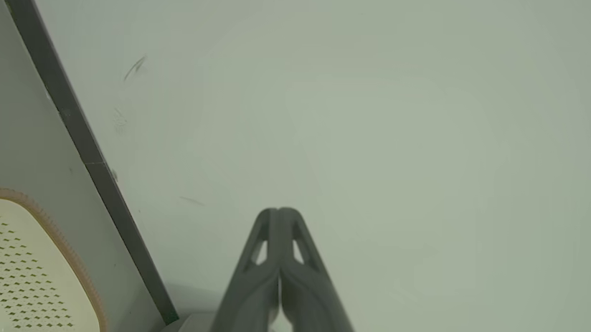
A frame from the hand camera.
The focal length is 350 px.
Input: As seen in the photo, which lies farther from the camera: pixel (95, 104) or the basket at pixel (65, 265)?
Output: Pixel (95, 104) is the farther one.
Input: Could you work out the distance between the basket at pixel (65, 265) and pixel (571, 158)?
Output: It's about 65.3 centimetres.
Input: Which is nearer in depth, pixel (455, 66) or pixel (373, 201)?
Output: Pixel (455, 66) is closer.
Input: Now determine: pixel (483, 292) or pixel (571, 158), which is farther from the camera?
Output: Pixel (483, 292), by depth.
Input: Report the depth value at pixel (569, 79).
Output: Looks like 42.1 centimetres.
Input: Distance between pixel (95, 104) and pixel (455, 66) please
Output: I'd say 53.3 centimetres.
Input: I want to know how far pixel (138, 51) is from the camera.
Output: Roughly 50.2 centimetres.
